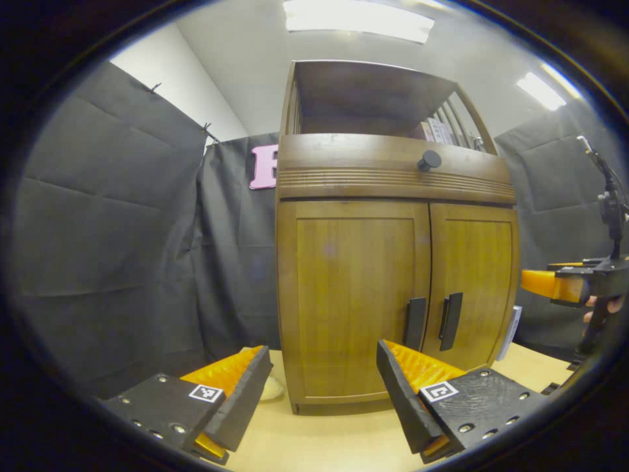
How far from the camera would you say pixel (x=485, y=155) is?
~29.3 centimeters
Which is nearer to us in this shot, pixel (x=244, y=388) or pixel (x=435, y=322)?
pixel (x=244, y=388)
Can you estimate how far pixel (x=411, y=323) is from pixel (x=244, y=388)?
~27.9 centimeters
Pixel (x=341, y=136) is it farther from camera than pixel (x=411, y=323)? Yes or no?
yes
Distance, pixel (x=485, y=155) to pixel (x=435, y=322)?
~38.4 centimeters
